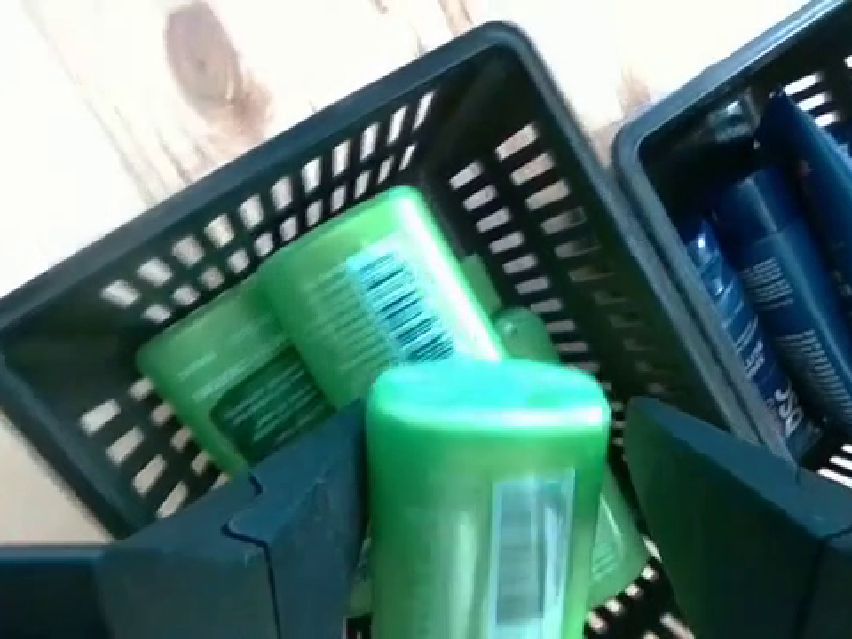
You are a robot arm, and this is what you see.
the black basket seen at (845, 41) approach depth from the gripper tips - 9 cm
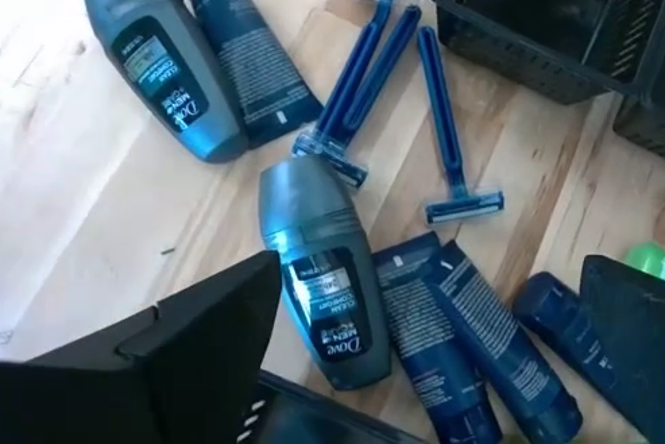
the blue disposable razor seen at (468, 205) approach depth from the gripper tips - 11 cm
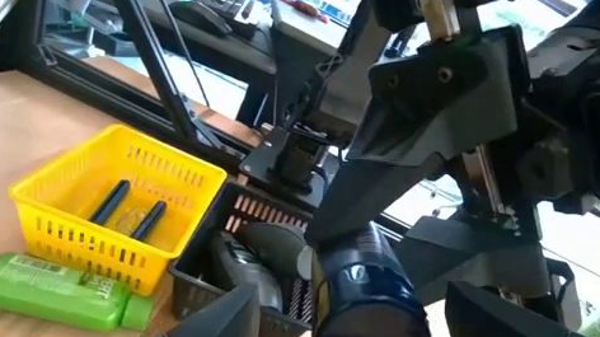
the yellow tray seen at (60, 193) approach depth from the gripper tips - 21 cm
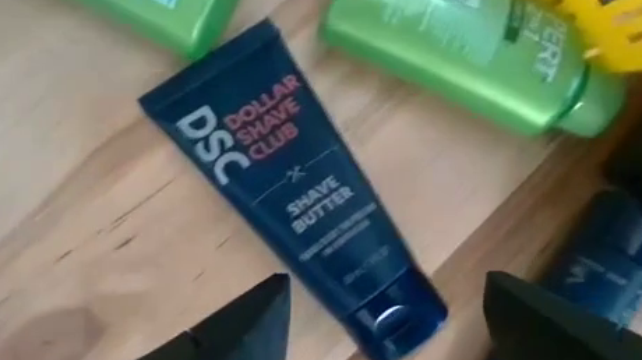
the green bottle seen at (422, 16) approach depth from the gripper tips - 4 cm
